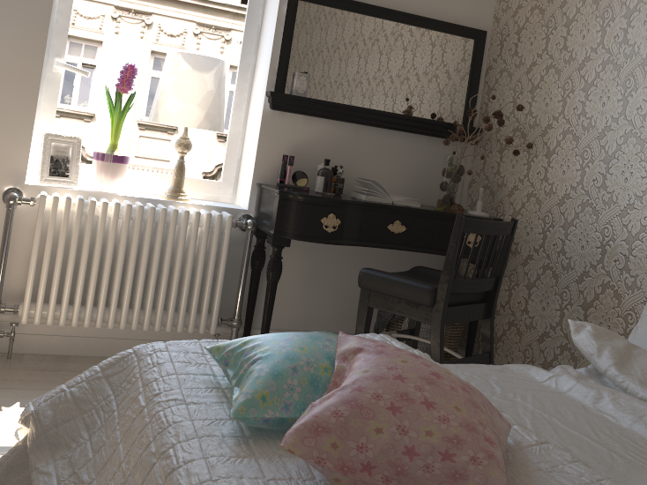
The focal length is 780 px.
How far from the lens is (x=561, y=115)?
10.7ft

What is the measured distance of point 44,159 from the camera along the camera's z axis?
3256 mm

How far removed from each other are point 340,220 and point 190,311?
0.76 metres

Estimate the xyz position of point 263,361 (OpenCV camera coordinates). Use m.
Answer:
(-0.11, 0.22, 1.48)

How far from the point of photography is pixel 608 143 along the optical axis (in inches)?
118

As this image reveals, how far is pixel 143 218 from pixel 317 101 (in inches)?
36.8

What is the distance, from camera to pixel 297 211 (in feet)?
10.6

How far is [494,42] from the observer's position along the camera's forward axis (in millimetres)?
3805

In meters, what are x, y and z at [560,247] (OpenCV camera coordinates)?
(0.98, 0.02, 3.23)

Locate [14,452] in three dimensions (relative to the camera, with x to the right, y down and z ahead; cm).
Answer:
(-69, 47, 183)

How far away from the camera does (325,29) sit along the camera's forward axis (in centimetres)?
354

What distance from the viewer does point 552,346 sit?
127 inches

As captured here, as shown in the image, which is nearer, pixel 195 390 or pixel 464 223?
pixel 195 390

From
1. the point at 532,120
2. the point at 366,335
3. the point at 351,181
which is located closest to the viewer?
the point at 366,335

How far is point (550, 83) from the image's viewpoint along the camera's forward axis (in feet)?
11.0

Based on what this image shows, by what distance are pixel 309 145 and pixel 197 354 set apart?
6.34 feet

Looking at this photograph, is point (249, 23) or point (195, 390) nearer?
point (195, 390)

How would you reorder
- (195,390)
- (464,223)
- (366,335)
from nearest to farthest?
1. (195,390)
2. (366,335)
3. (464,223)

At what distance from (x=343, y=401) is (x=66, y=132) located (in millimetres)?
2613

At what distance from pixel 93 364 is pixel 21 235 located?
607 mm

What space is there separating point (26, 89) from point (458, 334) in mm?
2165

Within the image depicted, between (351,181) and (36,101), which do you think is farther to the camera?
(351,181)

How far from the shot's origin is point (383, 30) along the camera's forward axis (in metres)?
3.64
